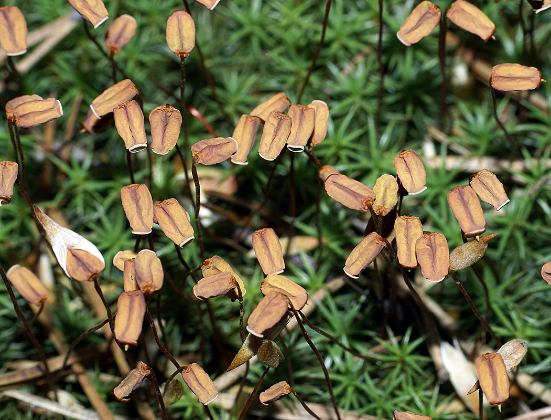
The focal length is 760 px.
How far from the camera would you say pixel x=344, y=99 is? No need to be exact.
~4 in
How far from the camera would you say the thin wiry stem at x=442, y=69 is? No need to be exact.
~3 in
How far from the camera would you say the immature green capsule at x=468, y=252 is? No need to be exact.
~3 in
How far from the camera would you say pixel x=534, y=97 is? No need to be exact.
~4 in
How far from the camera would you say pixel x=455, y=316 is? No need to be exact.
~4 in
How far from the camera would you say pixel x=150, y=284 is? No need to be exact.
~3 in
